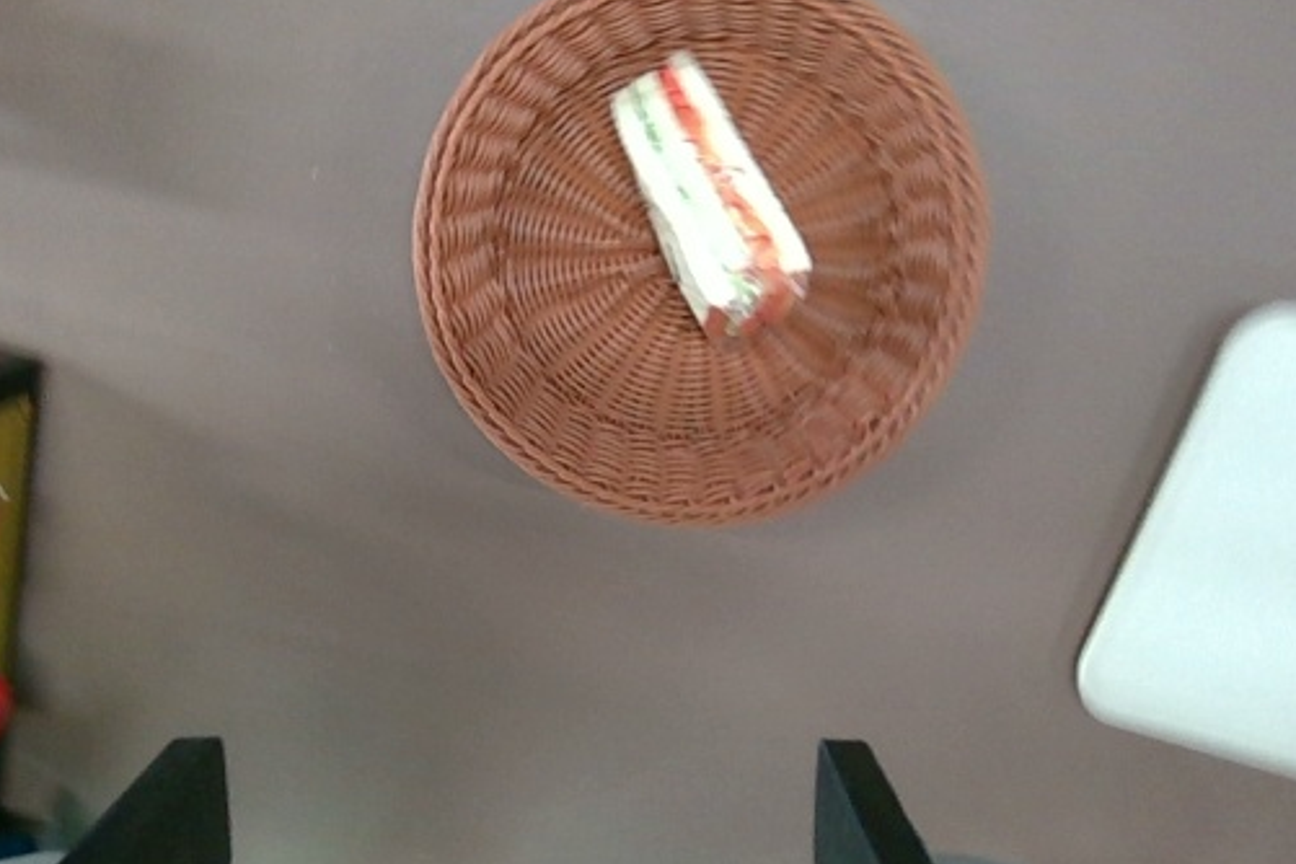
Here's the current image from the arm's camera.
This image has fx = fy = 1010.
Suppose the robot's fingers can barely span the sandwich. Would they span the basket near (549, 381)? No.
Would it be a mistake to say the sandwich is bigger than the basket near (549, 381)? Yes.
